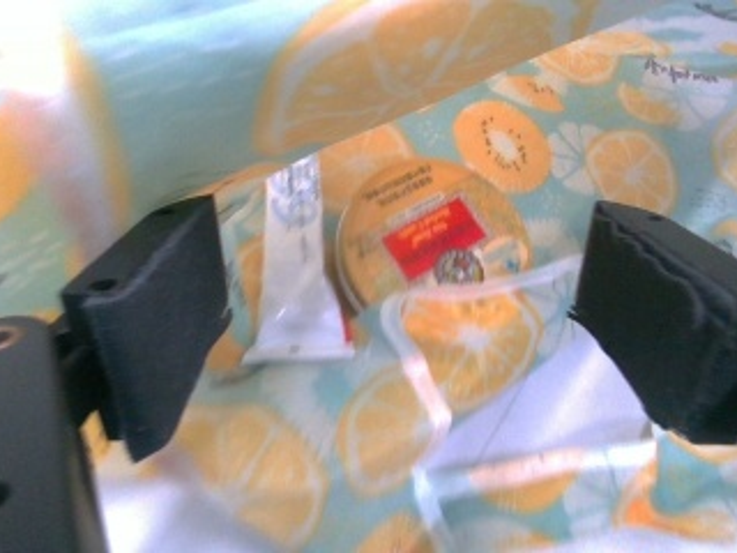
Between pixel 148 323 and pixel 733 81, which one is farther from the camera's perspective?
pixel 733 81

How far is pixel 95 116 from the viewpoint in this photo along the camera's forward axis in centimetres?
7.9

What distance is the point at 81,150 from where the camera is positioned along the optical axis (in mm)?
82

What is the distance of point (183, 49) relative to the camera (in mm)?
77

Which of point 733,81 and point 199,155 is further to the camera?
point 733,81

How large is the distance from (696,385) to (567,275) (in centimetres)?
12.2

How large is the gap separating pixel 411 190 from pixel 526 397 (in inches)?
3.42

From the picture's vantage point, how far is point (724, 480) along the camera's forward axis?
0.635ft

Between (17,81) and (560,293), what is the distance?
17.5 cm

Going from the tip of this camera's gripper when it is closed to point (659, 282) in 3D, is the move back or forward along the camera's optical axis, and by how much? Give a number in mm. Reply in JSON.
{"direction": "back", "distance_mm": 24}

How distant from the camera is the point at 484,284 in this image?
0.564ft

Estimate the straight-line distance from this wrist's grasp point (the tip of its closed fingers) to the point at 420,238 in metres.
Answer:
0.07

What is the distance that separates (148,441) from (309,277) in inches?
3.64

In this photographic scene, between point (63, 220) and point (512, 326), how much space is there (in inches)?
5.29

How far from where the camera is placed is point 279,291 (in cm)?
16.5

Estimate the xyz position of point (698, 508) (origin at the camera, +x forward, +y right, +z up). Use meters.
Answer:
(0.188, 0.125, -0.088)

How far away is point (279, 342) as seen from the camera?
0.510 ft

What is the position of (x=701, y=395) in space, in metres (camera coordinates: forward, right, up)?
(0.078, 0.052, -0.019)

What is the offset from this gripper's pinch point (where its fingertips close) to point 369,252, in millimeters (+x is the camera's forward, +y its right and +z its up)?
(59, -4, 3)

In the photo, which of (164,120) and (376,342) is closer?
(164,120)

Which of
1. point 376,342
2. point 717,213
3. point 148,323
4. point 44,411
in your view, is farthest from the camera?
point 717,213

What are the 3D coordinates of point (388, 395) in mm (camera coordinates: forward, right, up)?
(150, 6, -35)

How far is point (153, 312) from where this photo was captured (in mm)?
79

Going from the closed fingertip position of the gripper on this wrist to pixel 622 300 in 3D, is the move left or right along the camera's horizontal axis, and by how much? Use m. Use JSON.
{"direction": "right", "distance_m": 0.044}

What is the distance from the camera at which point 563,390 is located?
0.19 meters

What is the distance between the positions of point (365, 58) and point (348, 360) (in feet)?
0.29

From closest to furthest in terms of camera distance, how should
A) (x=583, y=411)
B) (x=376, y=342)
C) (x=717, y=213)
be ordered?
1. (x=376, y=342)
2. (x=583, y=411)
3. (x=717, y=213)
